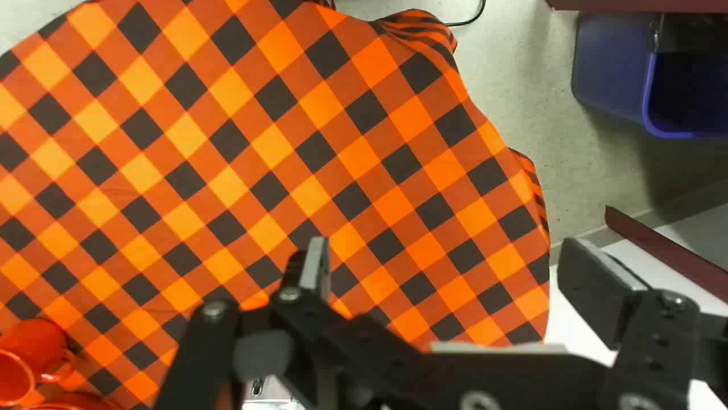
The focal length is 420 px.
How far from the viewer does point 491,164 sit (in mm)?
531

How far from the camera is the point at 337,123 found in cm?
51.5

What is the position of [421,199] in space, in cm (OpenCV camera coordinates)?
(7.5, -0.9, 54.5)

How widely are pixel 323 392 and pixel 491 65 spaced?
1.221 m

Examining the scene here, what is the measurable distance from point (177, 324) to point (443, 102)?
49.2 cm

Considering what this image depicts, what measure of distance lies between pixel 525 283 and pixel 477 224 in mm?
116

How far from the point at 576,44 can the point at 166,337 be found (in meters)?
1.201

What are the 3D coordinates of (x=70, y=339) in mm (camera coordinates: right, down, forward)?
(-445, 201, 632)

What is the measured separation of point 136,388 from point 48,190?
0.331 meters

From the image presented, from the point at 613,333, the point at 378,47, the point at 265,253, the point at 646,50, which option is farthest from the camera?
the point at 646,50

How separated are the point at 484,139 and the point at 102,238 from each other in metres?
0.530

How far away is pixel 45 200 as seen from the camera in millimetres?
558

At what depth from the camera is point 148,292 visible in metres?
0.601

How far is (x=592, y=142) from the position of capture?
1252 millimetres

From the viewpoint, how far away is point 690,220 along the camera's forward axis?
1222mm

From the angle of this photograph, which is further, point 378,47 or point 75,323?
point 75,323

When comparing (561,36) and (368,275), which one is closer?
(368,275)

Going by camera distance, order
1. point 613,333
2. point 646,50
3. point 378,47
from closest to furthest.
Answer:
point 613,333
point 378,47
point 646,50

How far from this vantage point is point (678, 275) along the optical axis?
3.402ft

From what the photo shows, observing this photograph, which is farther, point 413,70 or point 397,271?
point 397,271

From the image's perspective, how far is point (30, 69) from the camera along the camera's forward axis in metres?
0.502

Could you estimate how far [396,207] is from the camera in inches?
21.63

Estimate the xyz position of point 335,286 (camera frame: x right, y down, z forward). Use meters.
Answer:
(-0.040, 0.112, 0.587)
